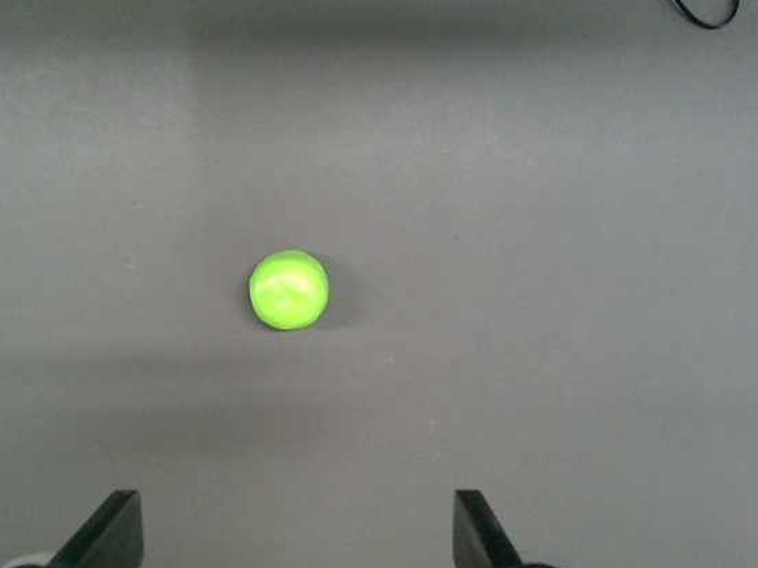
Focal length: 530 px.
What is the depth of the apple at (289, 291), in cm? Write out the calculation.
True size: about 7.6 cm
Endpoints: (289, 250), (289, 329)
Apparent size = 329 - 250 = 79 px
Distance = focal length * true size / apparent size = 530 * 7.6 / 79 = 51.0 cm
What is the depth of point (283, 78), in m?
0.522
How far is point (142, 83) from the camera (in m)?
0.522
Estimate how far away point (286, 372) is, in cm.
58.2
